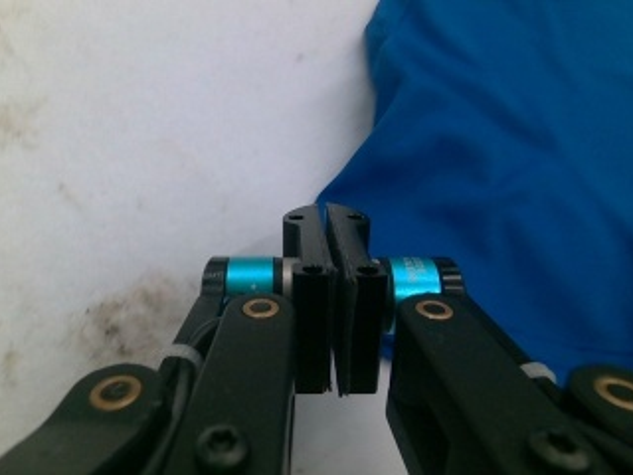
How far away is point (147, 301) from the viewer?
0.356 feet

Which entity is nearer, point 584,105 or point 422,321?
point 422,321

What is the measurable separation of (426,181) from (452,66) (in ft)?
0.22

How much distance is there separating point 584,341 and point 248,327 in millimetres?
107

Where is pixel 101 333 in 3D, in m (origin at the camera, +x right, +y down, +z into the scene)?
(-0.053, 0.024, 0.102)

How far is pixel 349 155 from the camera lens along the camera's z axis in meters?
0.15

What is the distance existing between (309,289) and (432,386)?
0.090 feet

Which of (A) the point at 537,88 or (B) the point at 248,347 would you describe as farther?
(A) the point at 537,88

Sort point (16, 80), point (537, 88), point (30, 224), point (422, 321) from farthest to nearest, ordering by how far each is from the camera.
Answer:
point (537, 88) > point (16, 80) > point (30, 224) > point (422, 321)

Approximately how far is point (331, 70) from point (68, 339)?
0.429 feet

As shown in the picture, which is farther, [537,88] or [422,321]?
[537,88]

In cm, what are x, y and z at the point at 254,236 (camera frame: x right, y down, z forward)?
(-1.8, 0.0, 12.5)

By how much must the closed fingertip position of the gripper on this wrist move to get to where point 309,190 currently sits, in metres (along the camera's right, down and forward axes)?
(-0.004, -0.017, 0.025)

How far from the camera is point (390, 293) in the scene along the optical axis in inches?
3.31

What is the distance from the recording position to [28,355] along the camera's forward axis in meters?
0.10

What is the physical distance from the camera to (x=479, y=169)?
0.15 meters

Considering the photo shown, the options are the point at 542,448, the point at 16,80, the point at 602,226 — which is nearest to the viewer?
the point at 542,448

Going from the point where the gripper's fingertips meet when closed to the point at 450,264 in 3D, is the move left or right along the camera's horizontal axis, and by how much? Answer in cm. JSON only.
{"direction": "right", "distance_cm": 2.5}

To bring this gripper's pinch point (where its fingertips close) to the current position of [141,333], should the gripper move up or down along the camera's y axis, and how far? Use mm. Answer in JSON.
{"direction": "down", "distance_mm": 22}

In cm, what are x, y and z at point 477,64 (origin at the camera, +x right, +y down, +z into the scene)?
(6.7, -7.3, 18.4)

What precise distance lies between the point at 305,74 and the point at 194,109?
1.84 inches

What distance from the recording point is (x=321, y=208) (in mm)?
131

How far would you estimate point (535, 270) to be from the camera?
0.14 metres

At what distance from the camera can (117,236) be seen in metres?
0.11

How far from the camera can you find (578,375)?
63 millimetres

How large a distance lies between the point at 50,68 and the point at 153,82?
0.03 m

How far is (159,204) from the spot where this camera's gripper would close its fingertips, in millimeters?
50
